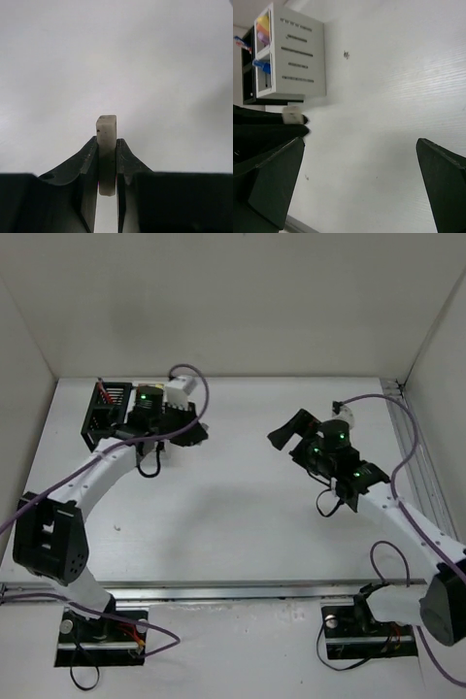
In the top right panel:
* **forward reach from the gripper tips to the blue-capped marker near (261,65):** 0.29 m
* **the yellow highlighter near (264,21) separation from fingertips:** 0.40 m
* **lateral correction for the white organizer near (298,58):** left
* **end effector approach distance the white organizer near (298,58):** 0.29 m
